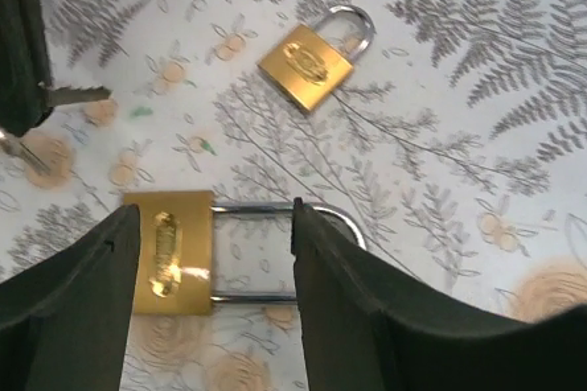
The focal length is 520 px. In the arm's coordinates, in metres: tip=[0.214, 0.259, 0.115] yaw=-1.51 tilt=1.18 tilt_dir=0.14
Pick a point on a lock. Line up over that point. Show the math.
Lock: pixel (167, 252)
Going straight down, the gripper lands at: (256, 253)
Error right in the picture ~ -0.039 m
Error up in the picture ~ -0.001 m
Picture right, in the arm's axes = (cos(yaw), sin(yaw)) = (cos(-1.51), sin(-1.51)) = (0.061, -0.998)
Picture up, in the arm's axes = (-sin(yaw), cos(yaw)) = (0.998, 0.061)
Move = error right * picture right + error up * picture up = -0.039 * (0.061, -0.998) + (-0.001) * (0.998, 0.061) = (-0.003, 0.039) m
Target = tip + move = (0.214, 0.259) + (-0.003, 0.039) = (0.211, 0.298) m
Distance to move = sqrt((-0.003)**2 + 0.039**2) = 0.039 m
Lined up already (within 0.02 m)? 0.039 >= 0.02, so no
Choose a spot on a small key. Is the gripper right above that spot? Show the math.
Small key: pixel (77, 95)
Going straight down, the gripper lands at: (256, 253)
Error right in the picture ~ -0.049 m
Error up in the picture ~ 0.044 m
Picture right, in the arm's axes = (cos(yaw), sin(yaw)) = (cos(-1.51), sin(-1.51)) = (0.061, -0.998)
Picture up, in the arm's axes = (-sin(yaw), cos(yaw)) = (0.998, 0.061)
Move = error right * picture right + error up * picture up = -0.049 * (0.061, -0.998) + 0.044 * (0.998, 0.061) = (0.041, 0.052) m
Target = tip + move = (0.214, 0.259) + (0.041, 0.052) = (0.255, 0.311) m
Distance to move = sqrt(0.041**2 + 0.052**2) = 0.066 m
Lined up (within 0.02 m)? 0.066 >= 0.02, so no
